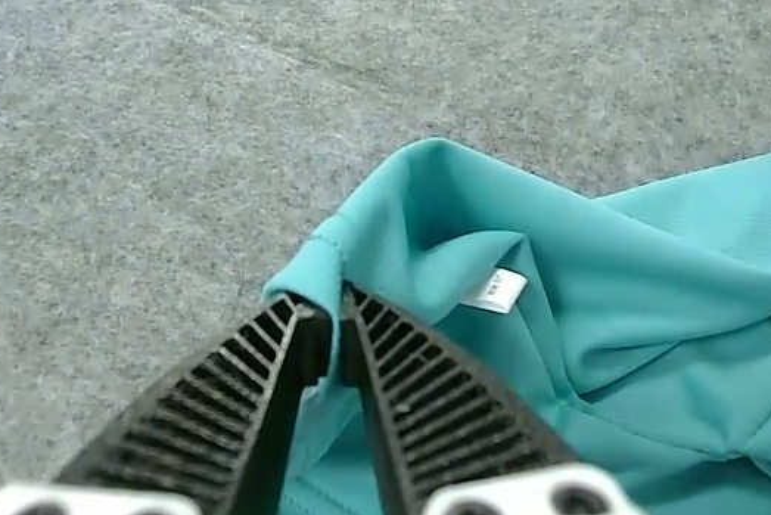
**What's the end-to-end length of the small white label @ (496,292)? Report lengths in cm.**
Looks like 1.4cm.

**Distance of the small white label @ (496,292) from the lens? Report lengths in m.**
Estimated at 0.174m.

